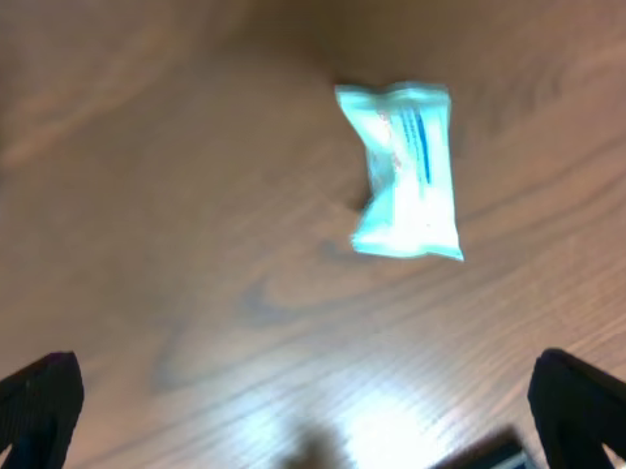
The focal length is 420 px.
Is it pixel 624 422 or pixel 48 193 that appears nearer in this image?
pixel 624 422

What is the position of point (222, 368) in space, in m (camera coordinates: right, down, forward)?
(-0.073, 0.107, 0.339)

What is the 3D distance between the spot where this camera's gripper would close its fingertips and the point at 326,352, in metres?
0.248

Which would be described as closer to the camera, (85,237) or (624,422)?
(624,422)

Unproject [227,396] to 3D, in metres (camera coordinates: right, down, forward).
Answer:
(-0.069, 0.131, 0.340)

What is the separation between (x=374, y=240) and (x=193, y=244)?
0.146 meters

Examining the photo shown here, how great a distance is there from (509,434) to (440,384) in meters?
0.067

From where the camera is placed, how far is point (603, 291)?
32.4 cm

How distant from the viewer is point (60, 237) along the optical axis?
0.343 m

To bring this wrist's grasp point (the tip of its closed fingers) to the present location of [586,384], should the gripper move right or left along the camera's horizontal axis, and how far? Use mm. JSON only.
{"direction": "right", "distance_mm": 51}

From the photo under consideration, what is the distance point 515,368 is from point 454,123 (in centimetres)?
19.6

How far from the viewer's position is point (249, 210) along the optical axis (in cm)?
33.5

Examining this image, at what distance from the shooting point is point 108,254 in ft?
1.119

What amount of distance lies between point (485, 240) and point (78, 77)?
35.0cm

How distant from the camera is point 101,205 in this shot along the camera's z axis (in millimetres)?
341

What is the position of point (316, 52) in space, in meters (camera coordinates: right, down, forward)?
(0.002, -0.142, 0.330)

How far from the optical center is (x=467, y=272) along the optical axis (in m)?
0.329

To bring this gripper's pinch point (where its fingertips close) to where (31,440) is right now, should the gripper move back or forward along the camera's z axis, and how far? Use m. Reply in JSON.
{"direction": "back", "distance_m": 0.020}

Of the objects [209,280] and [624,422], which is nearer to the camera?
[624,422]

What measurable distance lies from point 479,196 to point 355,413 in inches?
7.72

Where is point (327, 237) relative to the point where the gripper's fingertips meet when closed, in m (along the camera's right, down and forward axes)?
(0.013, -0.032, 0.238)

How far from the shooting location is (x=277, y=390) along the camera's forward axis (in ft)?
1.108

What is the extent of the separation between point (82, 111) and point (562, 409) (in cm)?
37.4

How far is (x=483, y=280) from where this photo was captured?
32.8 centimetres

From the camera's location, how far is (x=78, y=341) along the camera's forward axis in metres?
0.344
